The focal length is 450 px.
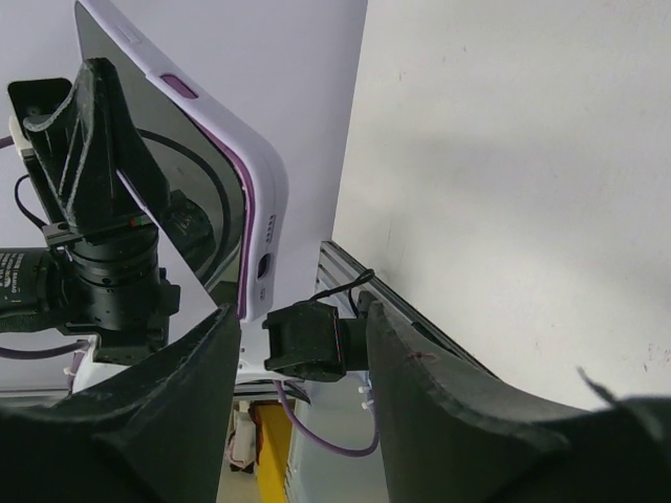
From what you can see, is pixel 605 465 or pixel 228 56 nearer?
pixel 605 465

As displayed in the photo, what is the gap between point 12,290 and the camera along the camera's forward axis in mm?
285

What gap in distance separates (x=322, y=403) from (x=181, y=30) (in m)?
0.636

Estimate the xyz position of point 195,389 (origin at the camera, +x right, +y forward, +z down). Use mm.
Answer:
(-27, 85, 27)

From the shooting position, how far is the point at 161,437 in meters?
0.066

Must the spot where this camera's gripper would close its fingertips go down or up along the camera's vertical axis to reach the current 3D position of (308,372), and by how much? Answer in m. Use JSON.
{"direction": "down", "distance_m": 0.114}

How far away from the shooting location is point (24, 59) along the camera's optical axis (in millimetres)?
599

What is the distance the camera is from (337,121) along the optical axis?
759 mm

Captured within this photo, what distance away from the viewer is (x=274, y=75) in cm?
70.8

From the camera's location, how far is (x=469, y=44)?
44.2cm

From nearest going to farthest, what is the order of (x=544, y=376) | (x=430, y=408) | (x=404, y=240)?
(x=430, y=408)
(x=544, y=376)
(x=404, y=240)

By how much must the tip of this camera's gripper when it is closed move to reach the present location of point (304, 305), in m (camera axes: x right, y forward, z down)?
(-0.027, 0.371, 0.043)

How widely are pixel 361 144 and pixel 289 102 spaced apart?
0.478 ft

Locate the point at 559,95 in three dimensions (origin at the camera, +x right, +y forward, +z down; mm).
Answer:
(161, 335, -112)

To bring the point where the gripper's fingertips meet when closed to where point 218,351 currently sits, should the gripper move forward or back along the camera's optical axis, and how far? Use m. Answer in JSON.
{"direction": "back", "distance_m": 0.043}

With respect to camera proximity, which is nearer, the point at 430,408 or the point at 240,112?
the point at 430,408

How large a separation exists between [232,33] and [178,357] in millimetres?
687

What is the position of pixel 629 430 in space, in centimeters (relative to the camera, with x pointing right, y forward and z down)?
(2.2, 3.4, 1.3)

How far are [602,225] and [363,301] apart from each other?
36.1 centimetres

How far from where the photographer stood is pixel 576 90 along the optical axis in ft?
1.057

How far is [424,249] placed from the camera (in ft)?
1.628

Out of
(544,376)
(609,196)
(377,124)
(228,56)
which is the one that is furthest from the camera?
(228,56)

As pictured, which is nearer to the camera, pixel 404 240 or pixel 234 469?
pixel 404 240

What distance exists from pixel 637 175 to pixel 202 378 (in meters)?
0.285

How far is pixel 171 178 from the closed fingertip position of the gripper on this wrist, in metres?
0.121

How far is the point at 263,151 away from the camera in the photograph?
0.436ft
